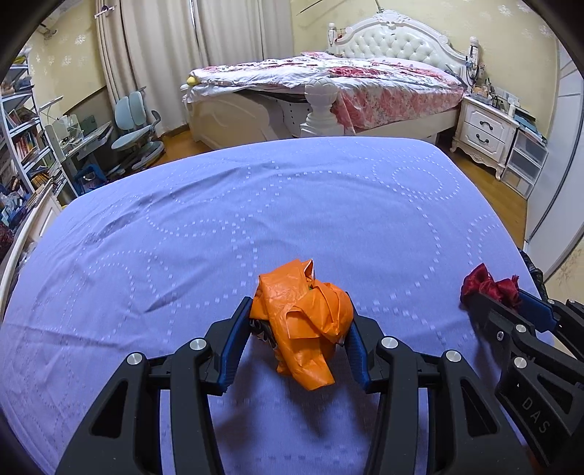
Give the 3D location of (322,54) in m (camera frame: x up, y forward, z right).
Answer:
(2.083, 1.775, 0.320)

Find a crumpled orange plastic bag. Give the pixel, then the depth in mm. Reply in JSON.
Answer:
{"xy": [307, 325], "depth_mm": 79}

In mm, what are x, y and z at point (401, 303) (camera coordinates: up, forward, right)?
(-36, 124, 67)

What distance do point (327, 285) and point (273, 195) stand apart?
13.0cm

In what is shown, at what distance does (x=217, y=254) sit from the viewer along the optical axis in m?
0.165

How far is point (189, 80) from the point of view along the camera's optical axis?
131.0cm

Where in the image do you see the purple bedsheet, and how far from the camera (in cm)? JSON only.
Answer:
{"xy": [256, 212], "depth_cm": 19.2}

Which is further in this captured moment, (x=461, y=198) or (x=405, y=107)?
(x=405, y=107)

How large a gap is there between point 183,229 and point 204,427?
7.07 inches

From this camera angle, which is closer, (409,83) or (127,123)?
(409,83)

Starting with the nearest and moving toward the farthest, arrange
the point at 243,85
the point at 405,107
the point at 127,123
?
the point at 243,85 → the point at 405,107 → the point at 127,123

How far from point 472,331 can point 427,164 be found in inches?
7.81

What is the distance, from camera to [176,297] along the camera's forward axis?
142mm

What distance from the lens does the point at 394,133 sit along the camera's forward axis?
866 millimetres

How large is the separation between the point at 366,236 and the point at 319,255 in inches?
1.53

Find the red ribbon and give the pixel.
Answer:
(489, 285)

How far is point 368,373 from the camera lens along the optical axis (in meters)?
0.063

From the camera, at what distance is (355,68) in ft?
2.287

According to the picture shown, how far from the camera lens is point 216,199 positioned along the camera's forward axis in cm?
21.3

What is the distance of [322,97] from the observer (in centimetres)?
51.1
